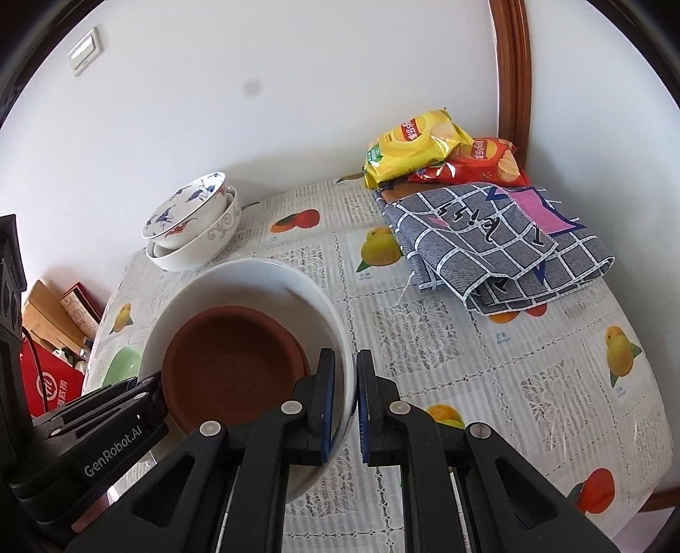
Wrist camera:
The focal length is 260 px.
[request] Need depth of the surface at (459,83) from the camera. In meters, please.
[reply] approximately 0.370 m
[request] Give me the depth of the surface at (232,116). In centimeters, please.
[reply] approximately 37.3 cm
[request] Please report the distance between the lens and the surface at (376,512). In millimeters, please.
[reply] approximately 155 mm
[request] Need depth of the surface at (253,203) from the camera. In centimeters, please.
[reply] approximately 49.7 cm
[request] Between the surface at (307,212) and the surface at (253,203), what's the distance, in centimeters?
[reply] approximately 15.0 cm
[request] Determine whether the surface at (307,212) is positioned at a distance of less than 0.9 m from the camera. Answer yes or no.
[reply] yes
